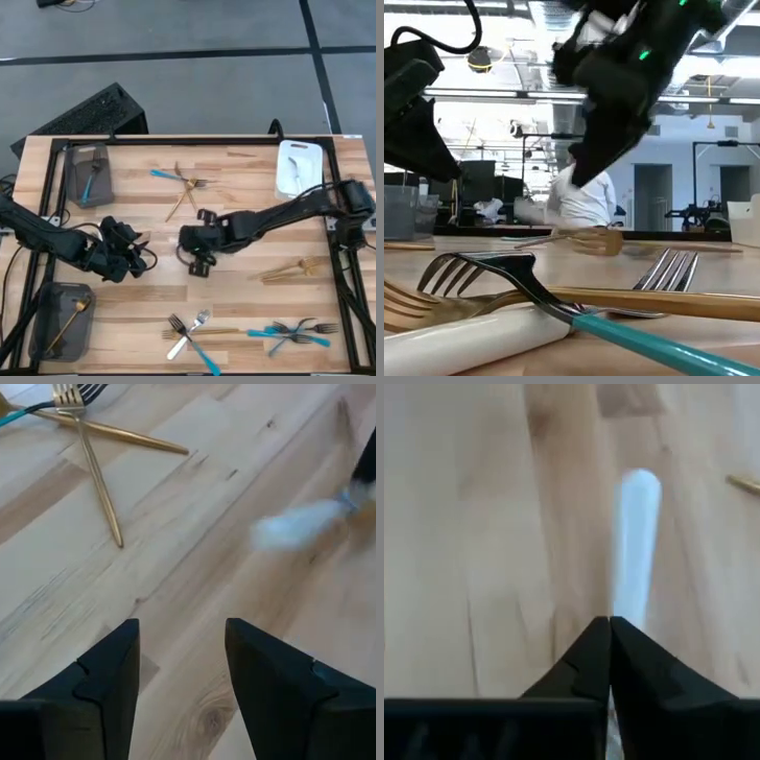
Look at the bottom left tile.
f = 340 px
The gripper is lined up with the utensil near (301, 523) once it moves 95 millimeters to the right and 8 millimeters up.
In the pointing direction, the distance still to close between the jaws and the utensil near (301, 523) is 142 millimeters.
